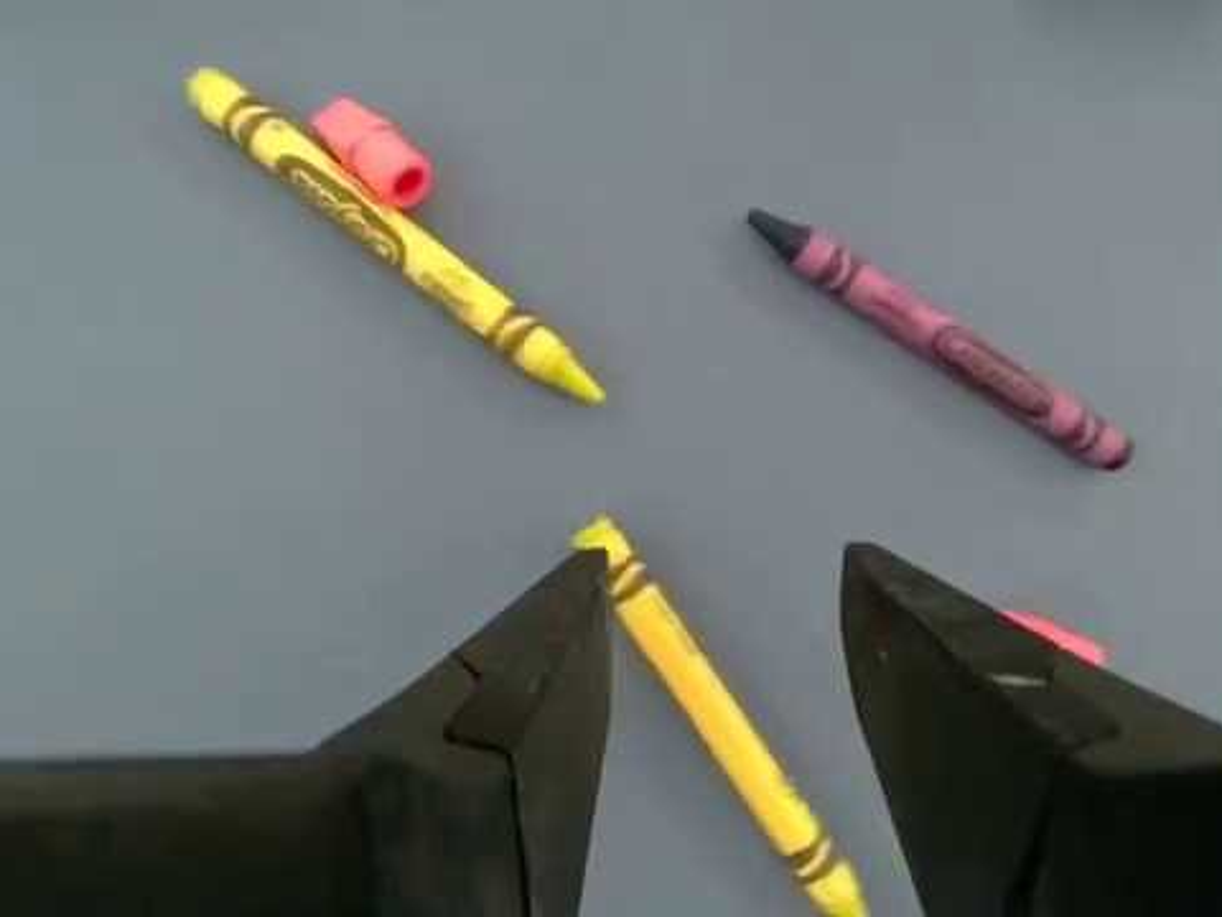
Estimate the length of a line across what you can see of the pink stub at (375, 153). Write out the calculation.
Physical size ≈ 2.4 cm
Edges: (328, 106), (422, 199)
Size in the image = √((422 − 328)² + (199 − 106)²) = 132 px
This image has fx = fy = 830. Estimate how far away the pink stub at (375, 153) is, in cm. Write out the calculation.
Distance = focal length × physical size / size in the image = 830 × 2.4 / 132 = 15.1 cm
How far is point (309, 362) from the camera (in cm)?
15.7
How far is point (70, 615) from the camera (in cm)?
14.3
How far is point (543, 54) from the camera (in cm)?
17.7
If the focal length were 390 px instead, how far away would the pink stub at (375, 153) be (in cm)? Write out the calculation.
Distance = focal length × physical size / size in the image = 390 × 2.4 / 132 = 7.1 cm
